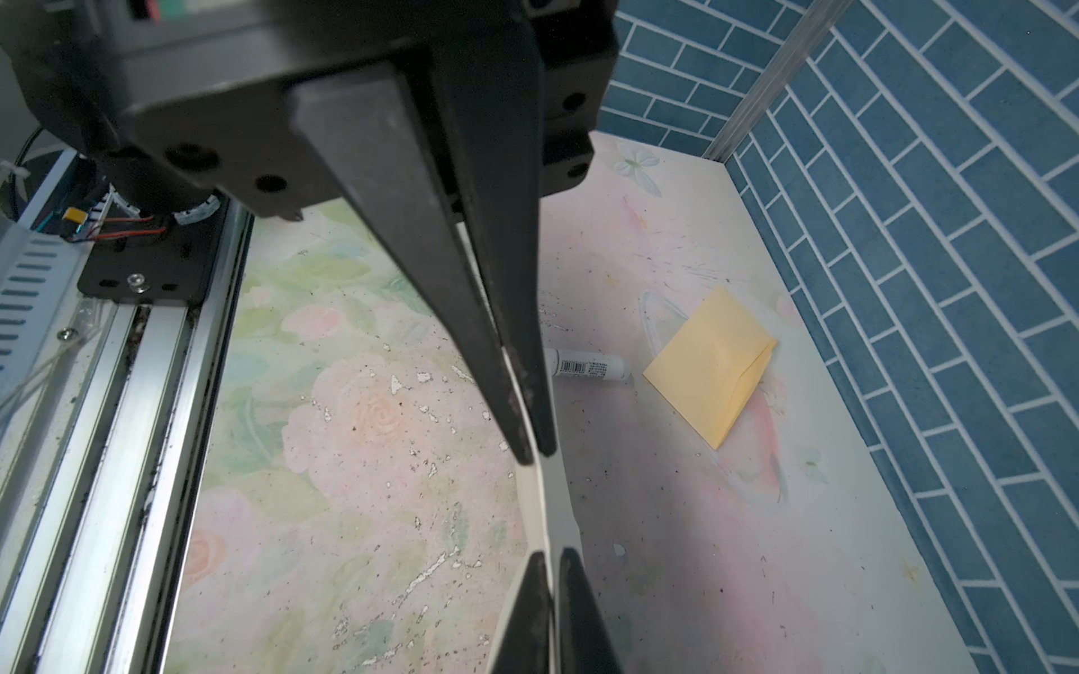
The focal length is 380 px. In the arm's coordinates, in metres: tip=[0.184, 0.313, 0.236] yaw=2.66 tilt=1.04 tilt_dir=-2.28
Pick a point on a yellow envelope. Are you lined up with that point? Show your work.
Yellow envelope: at (712, 364)
Where the gripper would land, going straight down: (435, 586)
Offset right in the image ≈ 0.307 m
Offset up in the image ≈ 0.224 m
Image right, in the arm's axes = (cos(yaw), sin(yaw)) = (cos(2.66), sin(2.66)) = (-0.886, 0.463)
Image up, in the arm's axes = (-sin(yaw), cos(yaw)) = (-0.463, -0.886)
Move = offset right * image right + offset up * image up = 0.307 * (-0.886, 0.463) + 0.224 * (-0.463, -0.886) = (-0.376, -0.056) m
Goal = tip + move = (0.184, 0.313) + (-0.376, -0.056) = (-0.192, 0.257) m
Length of the move = sqrt((-0.376)^2 + (-0.056)^2) = 0.380 m
Lined up (within 0.02 m)? 0.380 >= 0.02, so no
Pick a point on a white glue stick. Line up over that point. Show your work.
White glue stick: at (589, 368)
Where the gripper would land, going straight down: (435, 586)
Offset right in the image ≈ 0.124 m
Offset up in the image ≈ 0.177 m
Image right, in the arm's axes = (cos(yaw), sin(yaw)) = (cos(2.66), sin(2.66)) = (-0.886, 0.463)
Image up, in the arm's axes = (-sin(yaw), cos(yaw)) = (-0.463, -0.886)
Move = offset right * image right + offset up * image up = 0.124 * (-0.886, 0.463) + 0.177 * (-0.463, -0.886) = (-0.192, -0.099) m
Goal = tip + move = (0.184, 0.313) + (-0.192, -0.099) = (-0.008, 0.214) m
Length of the move = sqrt((-0.192)^2 + (-0.099)^2) = 0.216 m
Already lined up (within 0.02 m)? 0.216 >= 0.02, so no
